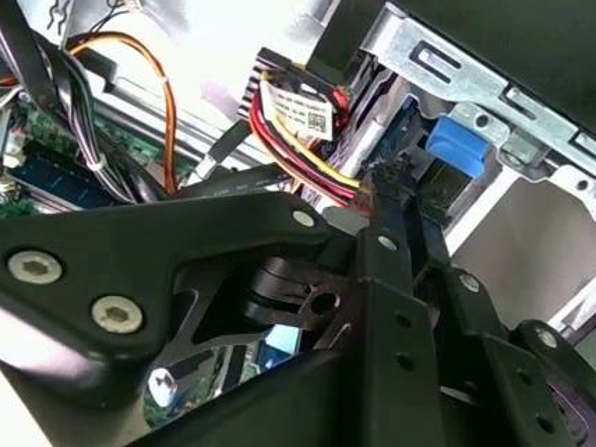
Input: What is the depth value of the spot at (x=81, y=17)?
Output: 0.294 meters.
Input: What distance is the spot at (x=112, y=268) from the camera at?
Output: 0.078 meters.
Input: Depth to the spot at (x=327, y=288), please.
Output: 0.111 meters.
Input: Find the distance between the spot at (x=81, y=17) and the spot at (x=571, y=204).
Output: 0.251 meters.
